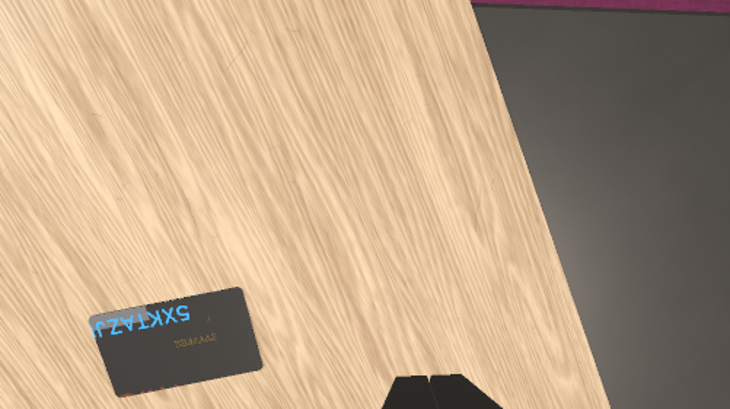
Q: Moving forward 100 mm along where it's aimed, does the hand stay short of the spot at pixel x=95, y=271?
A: yes
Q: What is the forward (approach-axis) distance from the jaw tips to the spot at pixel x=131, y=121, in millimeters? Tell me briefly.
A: Roughly 196 mm.
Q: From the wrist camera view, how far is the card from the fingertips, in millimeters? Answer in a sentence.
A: It measures 248 mm.
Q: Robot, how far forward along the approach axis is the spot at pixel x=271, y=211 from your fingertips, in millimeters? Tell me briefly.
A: Still 193 mm.
